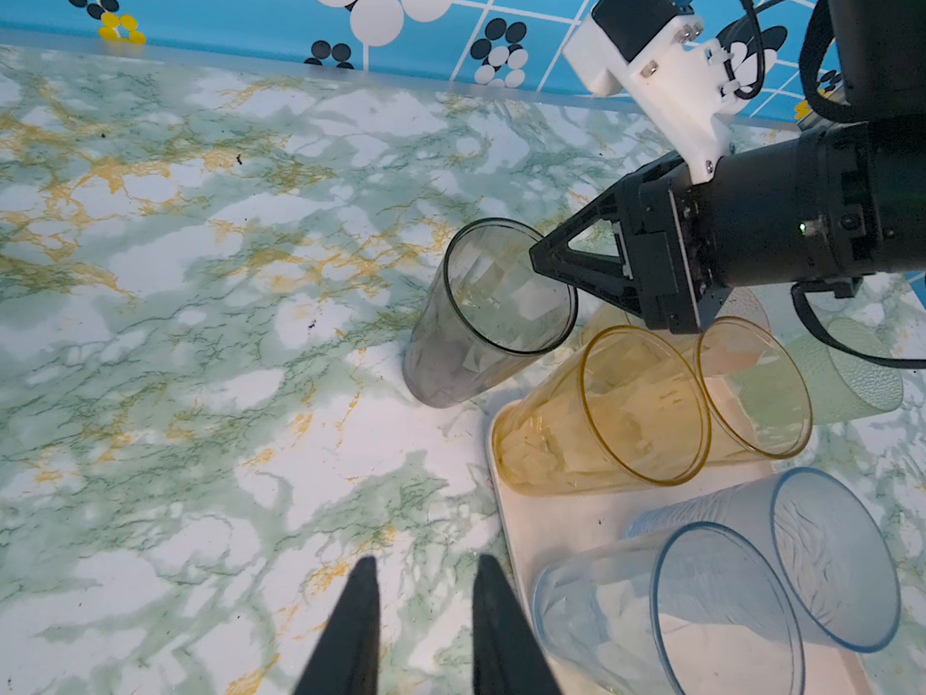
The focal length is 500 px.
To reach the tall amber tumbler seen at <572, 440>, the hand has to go right.
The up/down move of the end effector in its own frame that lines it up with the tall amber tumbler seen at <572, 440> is 3.9 inches down.
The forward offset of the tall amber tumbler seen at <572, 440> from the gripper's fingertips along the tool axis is 5.7 inches.
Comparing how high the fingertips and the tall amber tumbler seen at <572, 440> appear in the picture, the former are lower.
